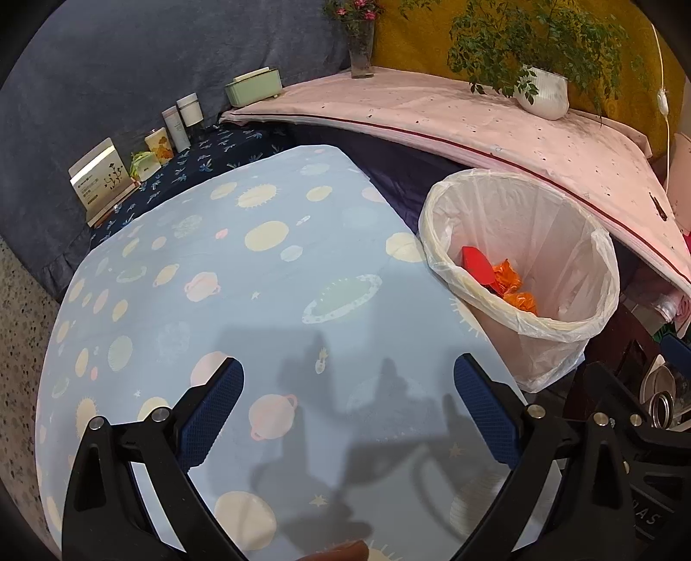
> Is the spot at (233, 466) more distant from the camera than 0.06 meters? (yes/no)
yes
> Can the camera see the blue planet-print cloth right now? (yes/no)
yes
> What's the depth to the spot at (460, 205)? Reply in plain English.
Roughly 0.328 meters.
